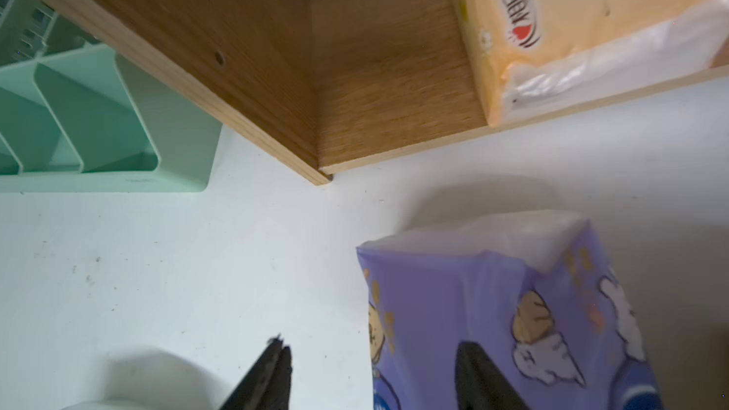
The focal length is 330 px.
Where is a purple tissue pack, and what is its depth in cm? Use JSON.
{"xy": [512, 295], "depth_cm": 12.8}
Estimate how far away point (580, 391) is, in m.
0.113
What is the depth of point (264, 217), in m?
0.228
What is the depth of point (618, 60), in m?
0.120
